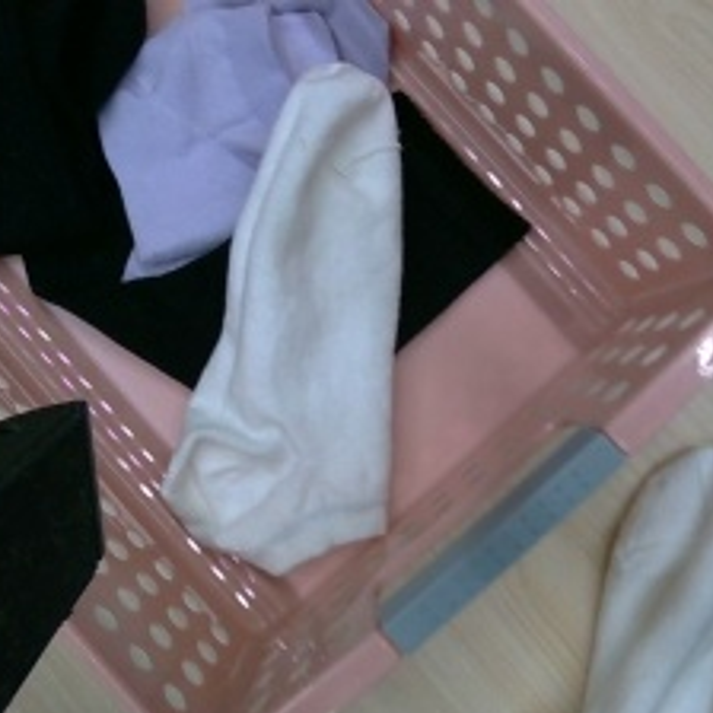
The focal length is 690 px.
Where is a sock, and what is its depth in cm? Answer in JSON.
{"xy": [281, 466], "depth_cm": 24.1}
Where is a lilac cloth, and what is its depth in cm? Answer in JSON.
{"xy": [195, 103], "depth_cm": 25.0}
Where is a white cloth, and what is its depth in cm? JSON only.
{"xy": [682, 555], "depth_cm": 25.1}
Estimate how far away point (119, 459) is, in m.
0.261
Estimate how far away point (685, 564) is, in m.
0.252
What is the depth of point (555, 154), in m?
0.226
